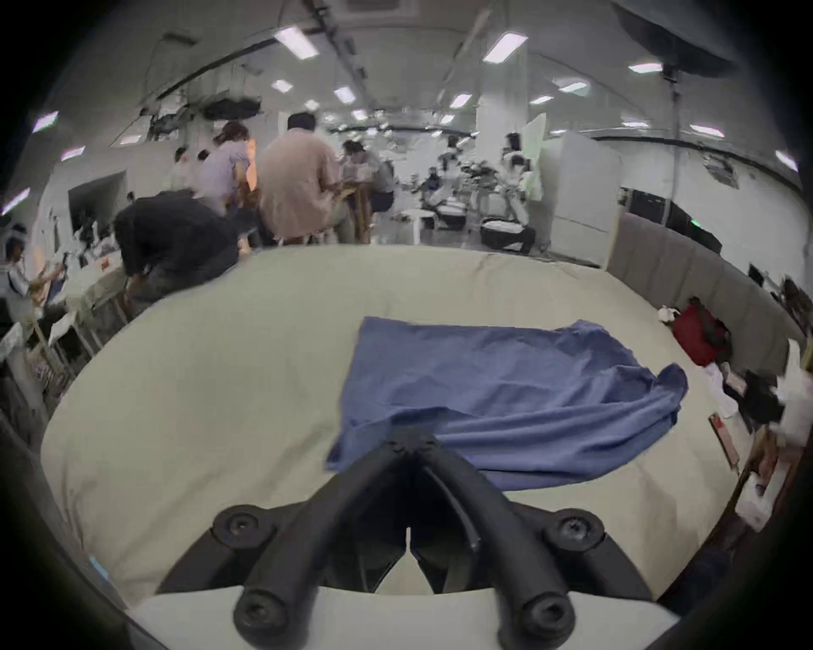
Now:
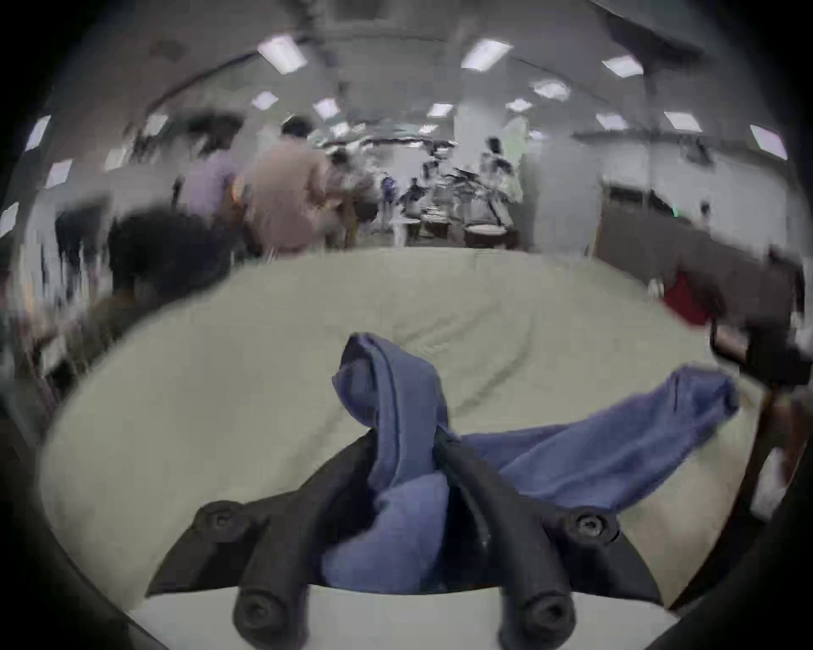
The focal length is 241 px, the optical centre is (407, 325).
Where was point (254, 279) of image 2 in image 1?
[261, 272]
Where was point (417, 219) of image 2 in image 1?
[433, 211]
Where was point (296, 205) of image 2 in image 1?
[307, 194]
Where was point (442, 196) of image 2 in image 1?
[460, 187]
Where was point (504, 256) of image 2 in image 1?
[515, 261]
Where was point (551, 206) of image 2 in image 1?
[569, 207]
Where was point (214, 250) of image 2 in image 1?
[224, 237]
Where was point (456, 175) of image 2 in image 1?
[474, 169]
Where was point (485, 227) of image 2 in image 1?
[502, 223]
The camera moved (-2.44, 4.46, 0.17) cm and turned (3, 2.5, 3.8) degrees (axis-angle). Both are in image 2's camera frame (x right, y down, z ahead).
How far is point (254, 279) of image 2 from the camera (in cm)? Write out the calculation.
In image 1: (261, 272)
Lens distortion: too large to triangulate
Estimated depth ≈ 69.8 cm
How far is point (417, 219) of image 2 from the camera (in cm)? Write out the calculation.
In image 1: (433, 211)
Lens distortion: too large to triangulate
Estimated depth ≈ 346.5 cm
